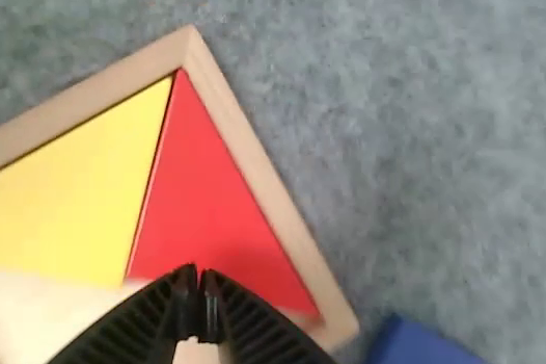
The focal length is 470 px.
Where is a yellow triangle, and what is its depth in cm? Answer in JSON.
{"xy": [54, 215], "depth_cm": 14.0}
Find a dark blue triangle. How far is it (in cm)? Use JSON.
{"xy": [412, 361], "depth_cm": 17.7}
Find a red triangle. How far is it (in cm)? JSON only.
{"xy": [202, 216], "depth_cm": 15.1}
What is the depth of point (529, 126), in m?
0.18
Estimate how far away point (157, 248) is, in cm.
14.8
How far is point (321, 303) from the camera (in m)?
0.17
